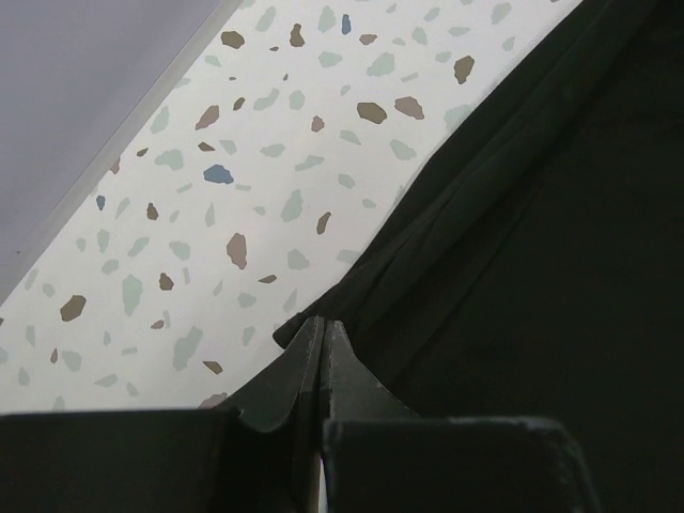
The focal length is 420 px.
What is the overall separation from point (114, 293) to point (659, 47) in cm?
34.5

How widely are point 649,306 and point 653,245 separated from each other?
0.031m

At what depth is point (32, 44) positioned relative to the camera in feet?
0.755

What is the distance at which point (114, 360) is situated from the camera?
245mm

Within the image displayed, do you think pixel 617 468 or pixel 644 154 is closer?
pixel 617 468

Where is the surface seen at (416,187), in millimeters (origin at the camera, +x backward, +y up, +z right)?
(-233, 40, 38)

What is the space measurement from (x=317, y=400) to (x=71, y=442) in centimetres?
5.3

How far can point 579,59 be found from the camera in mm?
229

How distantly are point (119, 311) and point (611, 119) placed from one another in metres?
0.304

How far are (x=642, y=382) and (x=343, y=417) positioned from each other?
0.187 metres

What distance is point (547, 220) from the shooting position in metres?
0.217

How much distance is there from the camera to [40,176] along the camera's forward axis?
274 millimetres

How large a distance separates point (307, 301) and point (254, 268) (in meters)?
0.038

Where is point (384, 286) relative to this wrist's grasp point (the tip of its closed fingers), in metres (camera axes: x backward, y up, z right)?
(-0.072, 0.010, 0.027)

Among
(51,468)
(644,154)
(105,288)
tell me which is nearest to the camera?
(51,468)

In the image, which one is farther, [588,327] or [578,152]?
[578,152]

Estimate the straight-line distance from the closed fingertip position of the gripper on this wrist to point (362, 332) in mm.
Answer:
73

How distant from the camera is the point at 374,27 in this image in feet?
0.882

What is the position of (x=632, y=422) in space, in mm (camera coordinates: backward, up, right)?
(-189, -75, 130)

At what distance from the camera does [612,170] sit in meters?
0.216

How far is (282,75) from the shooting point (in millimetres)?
273

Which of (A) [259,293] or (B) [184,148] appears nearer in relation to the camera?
(A) [259,293]

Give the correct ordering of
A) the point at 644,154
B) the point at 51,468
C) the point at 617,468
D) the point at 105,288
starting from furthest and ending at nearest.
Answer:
the point at 105,288 → the point at 644,154 → the point at 617,468 → the point at 51,468

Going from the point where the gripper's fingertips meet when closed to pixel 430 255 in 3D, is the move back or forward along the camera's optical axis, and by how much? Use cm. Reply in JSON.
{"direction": "forward", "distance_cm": 7.1}

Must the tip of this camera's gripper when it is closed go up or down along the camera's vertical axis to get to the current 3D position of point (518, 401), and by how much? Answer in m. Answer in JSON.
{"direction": "down", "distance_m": 0.044}

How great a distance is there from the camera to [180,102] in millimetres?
284

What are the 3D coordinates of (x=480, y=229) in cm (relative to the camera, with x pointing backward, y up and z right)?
(-22.3, 1.6, 7.0)
